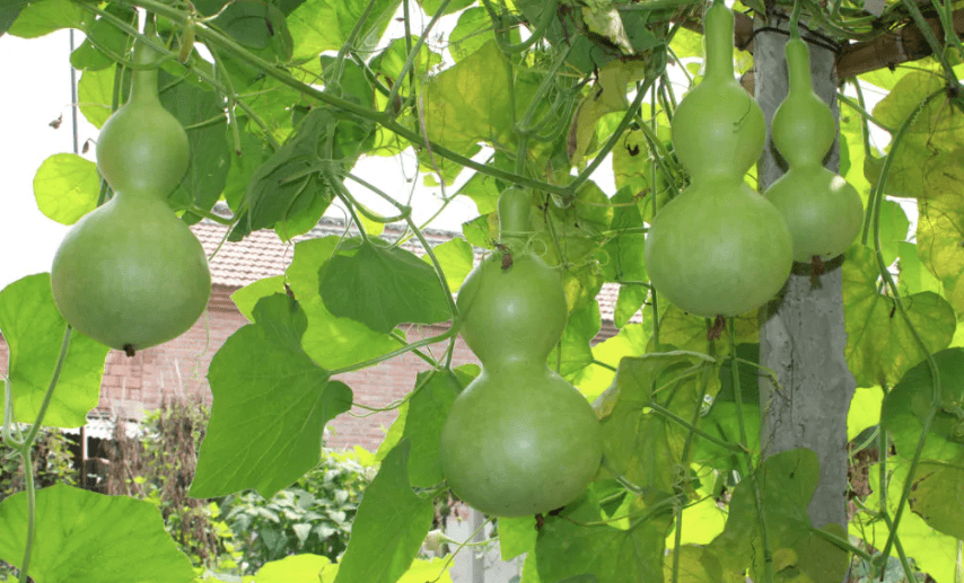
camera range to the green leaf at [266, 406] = 116 centimetres
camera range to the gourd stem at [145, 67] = 102 centimetres
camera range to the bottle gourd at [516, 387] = 102 centimetres
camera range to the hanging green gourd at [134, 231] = 95 centimetres
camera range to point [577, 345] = 166 centimetres
